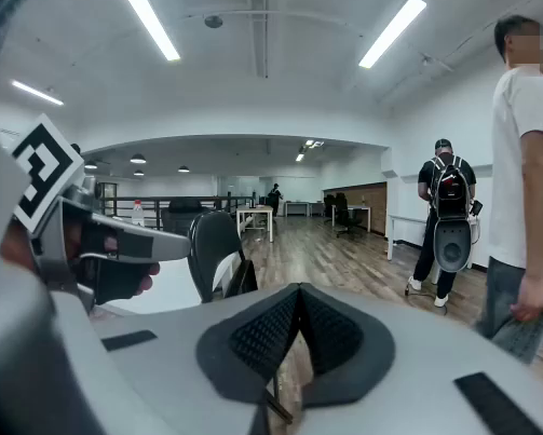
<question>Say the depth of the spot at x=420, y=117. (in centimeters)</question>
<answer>191.2 cm</answer>
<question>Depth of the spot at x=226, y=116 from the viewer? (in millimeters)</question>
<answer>2826 mm</answer>
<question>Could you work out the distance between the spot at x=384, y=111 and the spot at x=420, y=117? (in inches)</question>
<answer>38.0 in</answer>
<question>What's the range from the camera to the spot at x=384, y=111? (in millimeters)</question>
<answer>2682 mm</answer>
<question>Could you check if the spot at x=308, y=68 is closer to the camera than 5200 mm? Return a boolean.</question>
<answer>True</answer>
